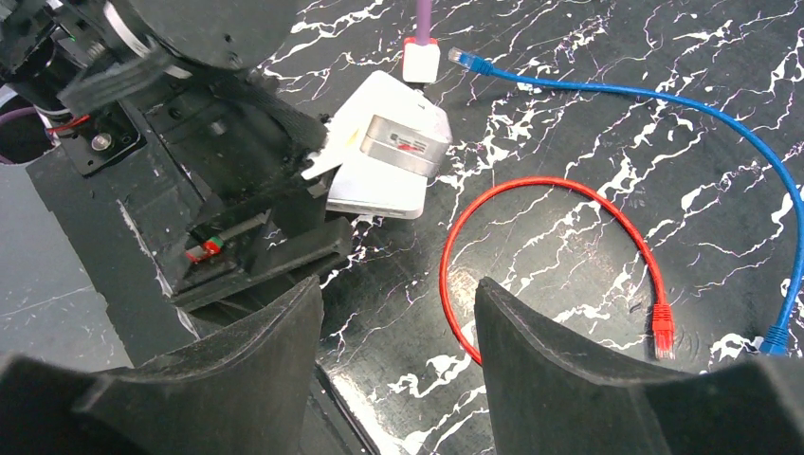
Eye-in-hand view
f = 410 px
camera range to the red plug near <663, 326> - 0.316 m
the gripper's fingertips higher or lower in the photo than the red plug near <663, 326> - higher
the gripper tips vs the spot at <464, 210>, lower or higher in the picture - lower
